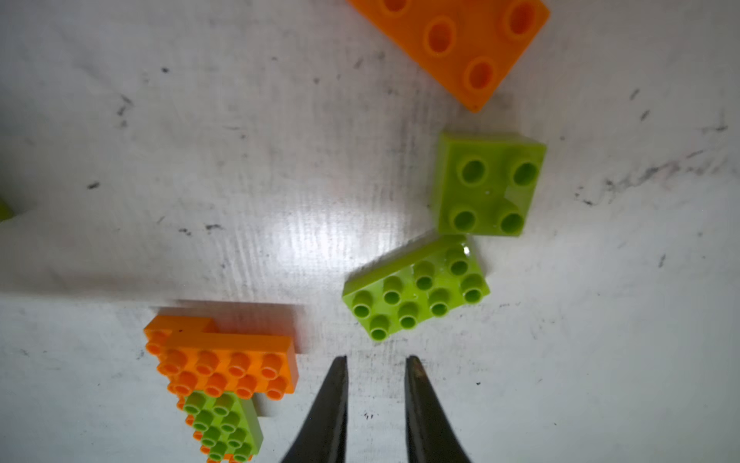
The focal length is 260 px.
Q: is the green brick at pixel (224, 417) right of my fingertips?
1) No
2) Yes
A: 1
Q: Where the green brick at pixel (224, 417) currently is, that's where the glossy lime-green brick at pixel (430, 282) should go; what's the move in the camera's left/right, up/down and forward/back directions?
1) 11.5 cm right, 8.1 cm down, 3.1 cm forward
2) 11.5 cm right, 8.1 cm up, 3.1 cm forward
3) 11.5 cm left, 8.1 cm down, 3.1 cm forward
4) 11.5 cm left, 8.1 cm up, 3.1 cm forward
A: 3
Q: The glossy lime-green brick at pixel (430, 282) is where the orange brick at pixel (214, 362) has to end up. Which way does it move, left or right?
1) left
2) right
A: 2
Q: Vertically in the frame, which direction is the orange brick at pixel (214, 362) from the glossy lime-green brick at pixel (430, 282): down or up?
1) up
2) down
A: 2
